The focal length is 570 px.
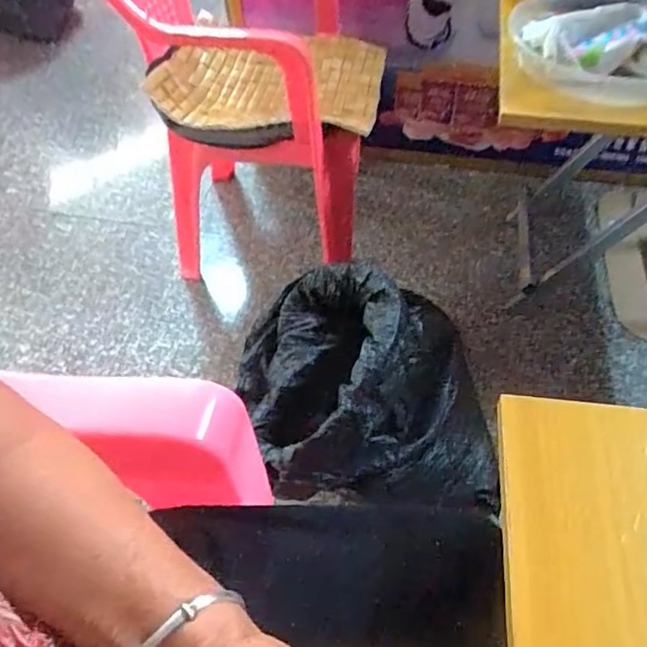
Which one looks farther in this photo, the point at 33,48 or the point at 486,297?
the point at 33,48

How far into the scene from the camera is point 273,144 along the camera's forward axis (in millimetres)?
905

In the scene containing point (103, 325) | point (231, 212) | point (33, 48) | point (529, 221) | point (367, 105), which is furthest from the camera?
point (33, 48)

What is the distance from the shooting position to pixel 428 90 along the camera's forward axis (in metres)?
1.271

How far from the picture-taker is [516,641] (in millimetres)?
287

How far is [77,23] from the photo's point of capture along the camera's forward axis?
6.921ft

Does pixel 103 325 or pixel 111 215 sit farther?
pixel 111 215

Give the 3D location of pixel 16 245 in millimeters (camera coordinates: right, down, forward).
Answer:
(-672, -172, 1285)

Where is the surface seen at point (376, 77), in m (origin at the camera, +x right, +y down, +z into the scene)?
(0.095, -0.442, 1.021)

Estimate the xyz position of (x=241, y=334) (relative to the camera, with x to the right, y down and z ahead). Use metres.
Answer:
(-0.153, 0.020, 1.072)

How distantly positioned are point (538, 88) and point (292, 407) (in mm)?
474

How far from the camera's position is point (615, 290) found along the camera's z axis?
1.098 meters

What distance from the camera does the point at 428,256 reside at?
1.212 m

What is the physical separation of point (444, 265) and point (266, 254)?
0.381m

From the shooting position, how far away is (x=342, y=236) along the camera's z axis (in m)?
1.061

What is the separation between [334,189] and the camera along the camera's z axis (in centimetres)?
95.6

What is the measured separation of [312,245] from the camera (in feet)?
3.977

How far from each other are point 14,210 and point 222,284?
1.754 feet

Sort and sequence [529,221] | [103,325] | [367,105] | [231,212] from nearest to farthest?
[367,105], [103,325], [529,221], [231,212]

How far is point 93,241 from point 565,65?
1.035 m

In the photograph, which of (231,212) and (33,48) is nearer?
(231,212)

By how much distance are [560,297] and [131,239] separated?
0.917 meters

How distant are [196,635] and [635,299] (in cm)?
109.0
